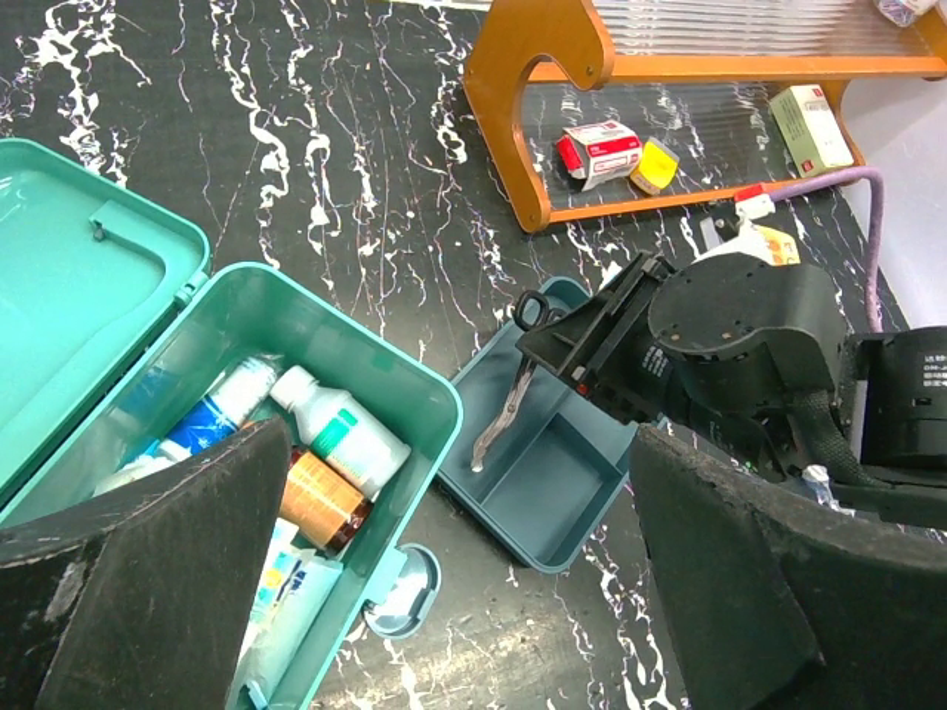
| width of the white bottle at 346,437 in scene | 4.3 cm |
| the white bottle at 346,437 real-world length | 10.0 cm |
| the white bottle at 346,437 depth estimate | 38.0 cm |
